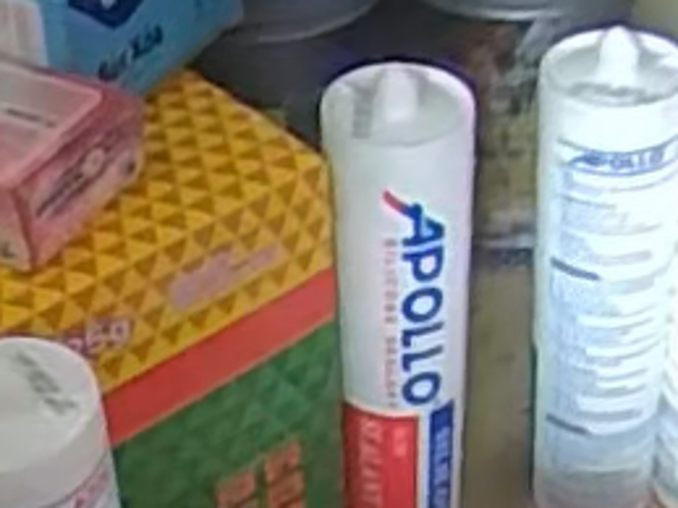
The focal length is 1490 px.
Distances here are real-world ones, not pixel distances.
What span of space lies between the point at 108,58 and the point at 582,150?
156 mm

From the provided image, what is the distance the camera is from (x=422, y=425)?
0.538 meters

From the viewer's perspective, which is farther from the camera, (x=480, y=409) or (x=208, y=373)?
(x=480, y=409)

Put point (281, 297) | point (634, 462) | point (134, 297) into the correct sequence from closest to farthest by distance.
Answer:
point (134, 297) → point (281, 297) → point (634, 462)

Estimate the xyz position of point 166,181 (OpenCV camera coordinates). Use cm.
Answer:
(-5.3, -2.2, 45.9)

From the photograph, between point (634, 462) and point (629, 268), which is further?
point (634, 462)

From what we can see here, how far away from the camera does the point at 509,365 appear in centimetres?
70.3

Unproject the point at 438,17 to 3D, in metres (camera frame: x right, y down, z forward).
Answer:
(0.043, -0.104, 0.652)

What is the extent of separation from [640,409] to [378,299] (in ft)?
0.406

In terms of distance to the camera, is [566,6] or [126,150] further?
[566,6]

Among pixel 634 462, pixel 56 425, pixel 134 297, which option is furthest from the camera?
pixel 634 462

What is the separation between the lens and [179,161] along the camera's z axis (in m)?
0.461

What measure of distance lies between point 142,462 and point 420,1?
0.264m

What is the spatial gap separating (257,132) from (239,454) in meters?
0.113

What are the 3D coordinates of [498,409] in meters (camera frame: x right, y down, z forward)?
(0.073, 0.072, 0.693)

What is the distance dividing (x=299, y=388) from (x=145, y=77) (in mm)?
118

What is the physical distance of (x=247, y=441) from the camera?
0.502 metres

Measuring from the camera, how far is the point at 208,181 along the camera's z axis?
1.488ft

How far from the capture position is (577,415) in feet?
1.823

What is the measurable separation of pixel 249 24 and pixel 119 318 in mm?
229

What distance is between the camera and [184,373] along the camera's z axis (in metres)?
0.464

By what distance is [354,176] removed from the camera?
464 mm

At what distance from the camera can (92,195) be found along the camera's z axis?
1.438ft
